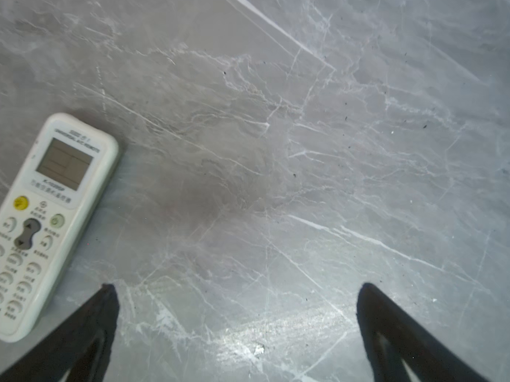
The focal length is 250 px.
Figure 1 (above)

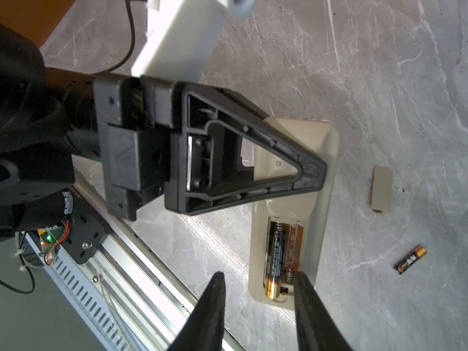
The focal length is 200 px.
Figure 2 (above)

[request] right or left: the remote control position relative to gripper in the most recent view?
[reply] right
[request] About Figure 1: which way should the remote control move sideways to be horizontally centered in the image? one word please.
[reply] right
